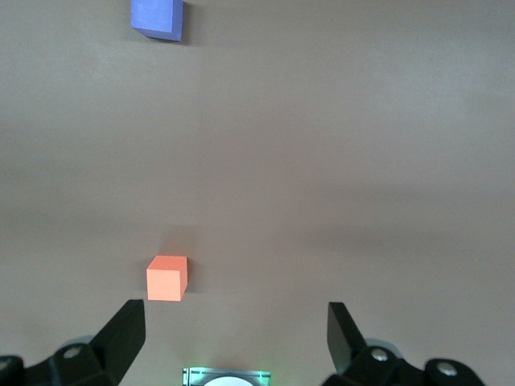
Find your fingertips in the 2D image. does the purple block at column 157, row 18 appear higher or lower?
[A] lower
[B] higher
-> [B] higher
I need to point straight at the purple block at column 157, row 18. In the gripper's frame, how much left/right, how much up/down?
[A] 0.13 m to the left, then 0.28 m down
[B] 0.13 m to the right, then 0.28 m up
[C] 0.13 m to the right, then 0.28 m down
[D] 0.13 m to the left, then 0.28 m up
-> [D] 0.13 m to the left, then 0.28 m up
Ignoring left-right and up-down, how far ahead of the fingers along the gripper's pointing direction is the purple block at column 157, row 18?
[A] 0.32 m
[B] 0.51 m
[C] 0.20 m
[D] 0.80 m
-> [A] 0.32 m
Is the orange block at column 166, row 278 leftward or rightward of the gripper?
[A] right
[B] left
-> [B] left
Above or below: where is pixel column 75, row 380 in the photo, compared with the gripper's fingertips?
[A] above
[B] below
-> [B] below
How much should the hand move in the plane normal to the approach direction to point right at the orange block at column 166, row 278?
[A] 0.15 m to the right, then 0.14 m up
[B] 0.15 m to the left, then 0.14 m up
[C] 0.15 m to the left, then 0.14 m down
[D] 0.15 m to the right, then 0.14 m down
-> [C] 0.15 m to the left, then 0.14 m down
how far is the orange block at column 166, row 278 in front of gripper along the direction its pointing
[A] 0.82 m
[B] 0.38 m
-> [B] 0.38 m
